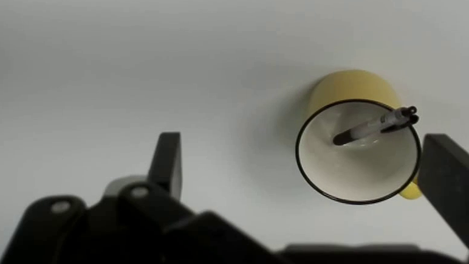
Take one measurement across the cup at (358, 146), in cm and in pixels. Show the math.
True size: about 11.8 cm
Edges: (358, 70), (358, 204)
Apparent size = 204 - 70 = 134 px
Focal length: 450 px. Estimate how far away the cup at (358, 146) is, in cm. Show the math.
Distance = focal length * true size / apparent size = 450 * 11.8 / 134 = 39.6 cm
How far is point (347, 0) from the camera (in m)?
0.391
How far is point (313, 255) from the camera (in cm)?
9.5
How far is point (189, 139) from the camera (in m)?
0.490
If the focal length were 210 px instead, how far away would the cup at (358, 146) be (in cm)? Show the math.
Distance = focal length * true size / apparent size = 210 * 11.8 / 134 = 18.5 cm
